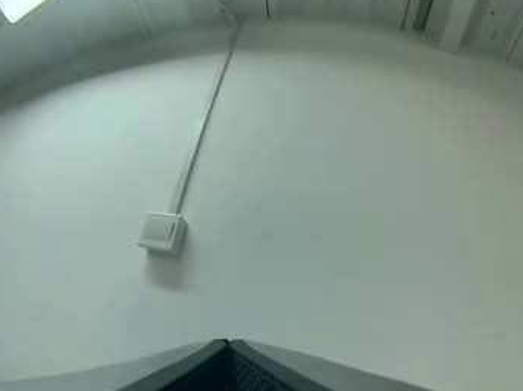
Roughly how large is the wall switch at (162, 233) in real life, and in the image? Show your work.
Physical size ≈ 8.7 cm
Edge pixels: (157, 252), (169, 214)
Apparent size = √((169 − 157)² + (252 − 214)²) = 40 px
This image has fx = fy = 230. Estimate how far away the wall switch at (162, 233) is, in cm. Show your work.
Depth = focal length × physical size ÷ apparent size = 230 × 8.7 ÷ 40 = 50.0 cm
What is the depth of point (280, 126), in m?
0.608
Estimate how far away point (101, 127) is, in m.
0.767
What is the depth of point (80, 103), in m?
0.900
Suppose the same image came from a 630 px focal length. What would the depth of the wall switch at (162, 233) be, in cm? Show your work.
Depth = focal length × physical size ÷ apparent size = 630 × 8.7 ÷ 40 = 137.0 cm
